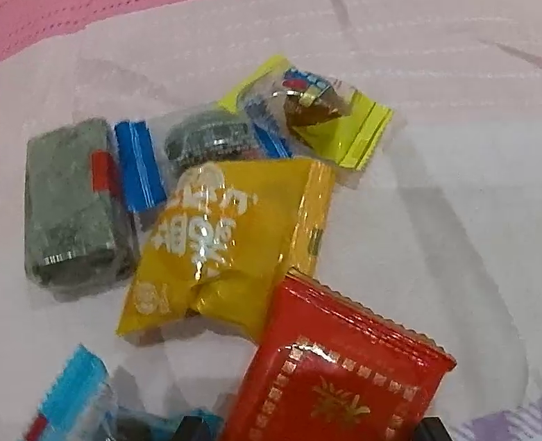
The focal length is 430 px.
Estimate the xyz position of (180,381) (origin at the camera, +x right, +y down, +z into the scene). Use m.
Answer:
(-0.029, 0.048, 0.124)

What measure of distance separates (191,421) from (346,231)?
79mm

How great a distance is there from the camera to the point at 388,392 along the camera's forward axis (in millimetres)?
92

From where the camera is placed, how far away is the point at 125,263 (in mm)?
130

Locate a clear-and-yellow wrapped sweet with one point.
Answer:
(314,112)

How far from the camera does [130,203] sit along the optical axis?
13.9cm

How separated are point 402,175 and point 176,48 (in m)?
0.125

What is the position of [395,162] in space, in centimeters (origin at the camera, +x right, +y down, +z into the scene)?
(4.5, -2.2, 15.4)

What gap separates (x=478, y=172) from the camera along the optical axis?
0.495ft

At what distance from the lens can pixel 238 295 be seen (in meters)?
0.117

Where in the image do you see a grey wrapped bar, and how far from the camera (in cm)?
[71,212], 12.7 cm

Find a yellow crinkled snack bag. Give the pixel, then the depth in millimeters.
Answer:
(230, 247), 121 millimeters

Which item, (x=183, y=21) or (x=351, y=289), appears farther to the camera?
(x=183, y=21)

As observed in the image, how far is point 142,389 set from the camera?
123 mm

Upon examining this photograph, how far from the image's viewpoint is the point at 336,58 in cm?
18.4

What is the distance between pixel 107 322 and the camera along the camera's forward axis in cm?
13.5

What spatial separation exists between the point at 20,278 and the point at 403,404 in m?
0.143

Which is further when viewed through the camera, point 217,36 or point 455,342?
point 217,36

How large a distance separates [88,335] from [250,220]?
0.068 meters
